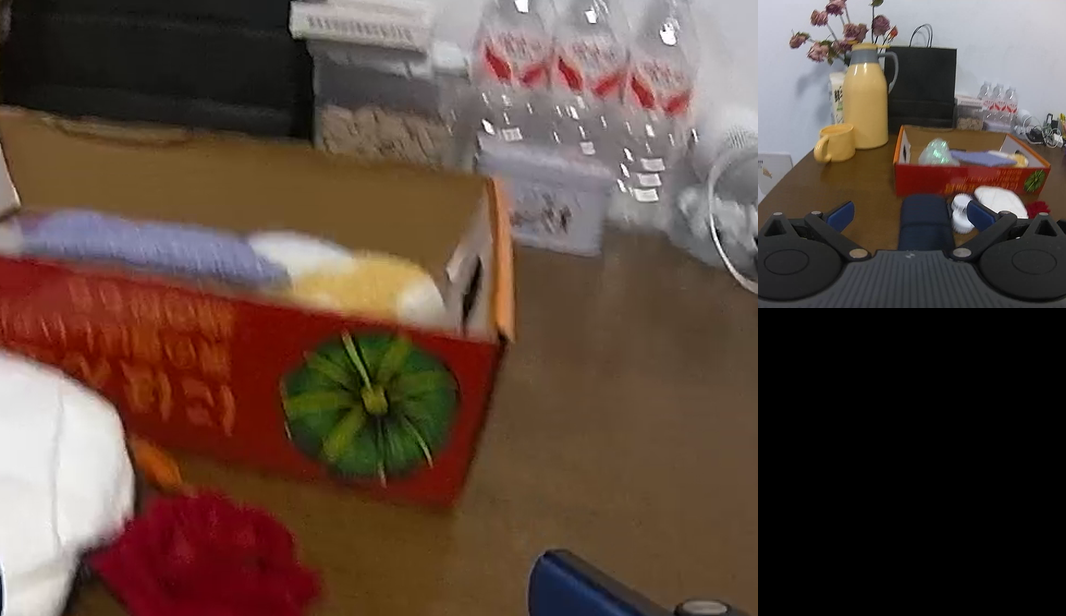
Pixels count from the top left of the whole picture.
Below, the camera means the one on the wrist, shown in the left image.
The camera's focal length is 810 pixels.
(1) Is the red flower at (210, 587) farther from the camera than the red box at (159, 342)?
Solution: no
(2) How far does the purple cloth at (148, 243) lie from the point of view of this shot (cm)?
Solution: 32.2 cm
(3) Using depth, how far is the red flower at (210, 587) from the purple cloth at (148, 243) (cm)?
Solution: 16.7 cm
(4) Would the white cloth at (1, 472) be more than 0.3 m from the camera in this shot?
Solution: no
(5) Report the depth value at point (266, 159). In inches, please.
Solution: 18.6 in
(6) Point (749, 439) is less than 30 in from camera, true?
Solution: yes
